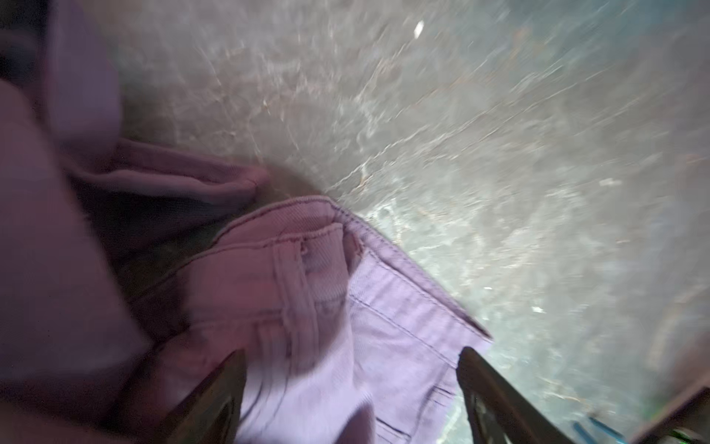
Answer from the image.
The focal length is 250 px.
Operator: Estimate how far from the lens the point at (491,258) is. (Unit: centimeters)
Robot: It's 21.3 centimeters away.
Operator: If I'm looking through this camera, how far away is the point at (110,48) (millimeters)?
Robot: About 135 millimeters from the camera.
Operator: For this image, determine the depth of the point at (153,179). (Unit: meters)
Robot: I'd estimate 0.125 meters.
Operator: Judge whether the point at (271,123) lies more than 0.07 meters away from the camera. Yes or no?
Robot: yes
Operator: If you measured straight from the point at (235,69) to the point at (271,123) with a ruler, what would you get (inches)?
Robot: It comes to 1.4 inches.
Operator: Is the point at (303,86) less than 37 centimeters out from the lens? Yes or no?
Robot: yes
